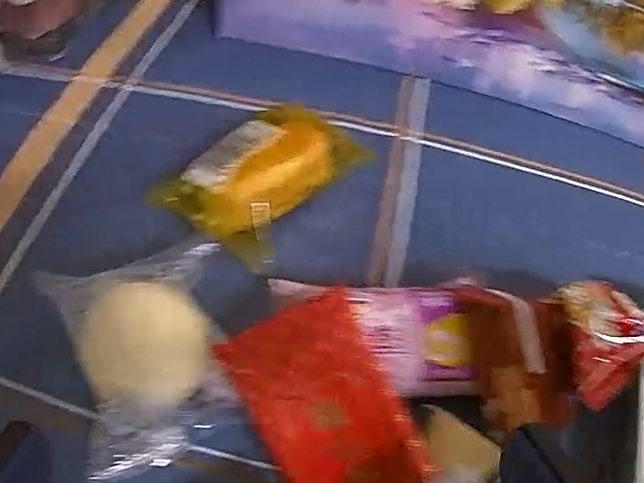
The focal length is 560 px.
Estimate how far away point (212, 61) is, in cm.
39.4
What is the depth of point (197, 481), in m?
0.23
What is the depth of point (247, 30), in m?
0.40
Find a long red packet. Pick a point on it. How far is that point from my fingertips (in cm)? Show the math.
Where the fingertips would meet: at (271, 415), depth ≈ 13.1 cm
Long red packet: at (347, 448), depth ≈ 20.9 cm
Forward = object depth - fingertip depth = 20.9 - 13.1 = 7.8 cm
Right of the fingertips ≈ 3.0 cm
Down from the fingertips ≈ 3.5 cm
Straight-line distance = sqrt(forward^2 + right^2 + down^2) = sqrt(7.8^2 + 3.0^2 + 3.5^2) = 9.1 cm
